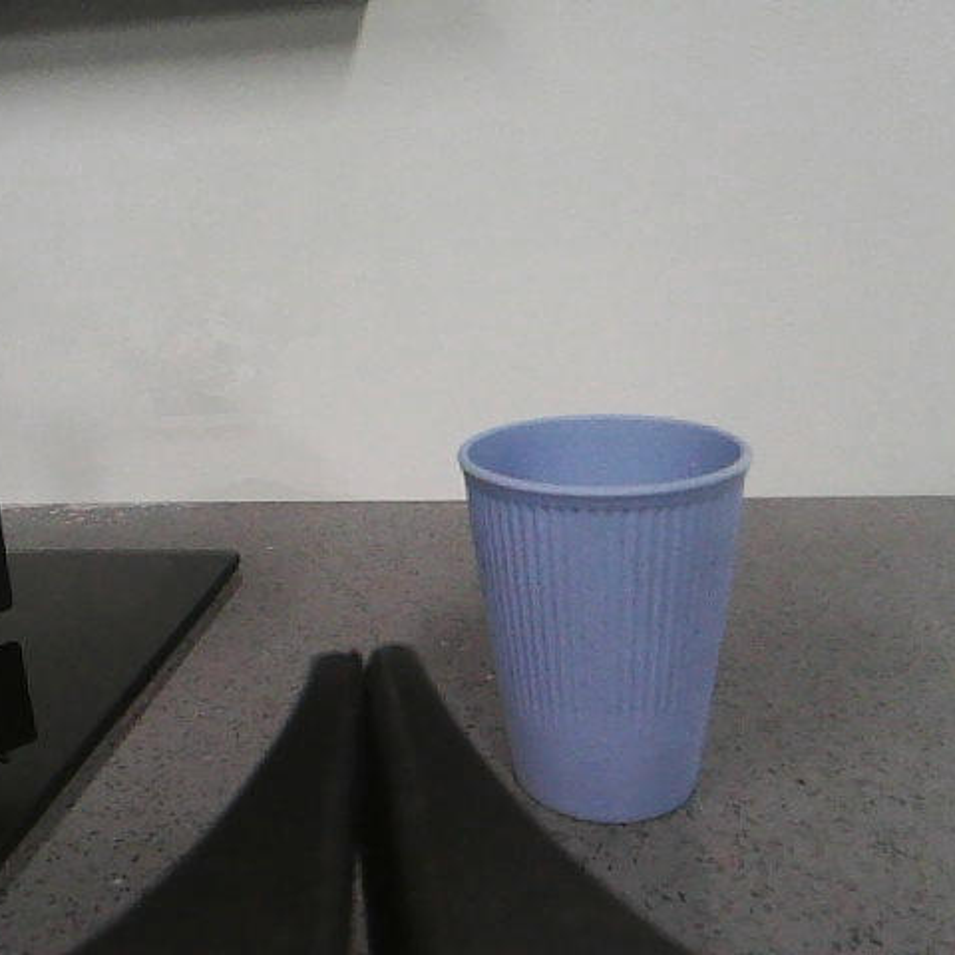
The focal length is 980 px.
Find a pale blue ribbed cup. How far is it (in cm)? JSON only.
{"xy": [603, 516], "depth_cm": 24.6}
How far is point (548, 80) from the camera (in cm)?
50.8
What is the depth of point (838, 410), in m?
0.529
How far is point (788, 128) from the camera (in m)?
0.495
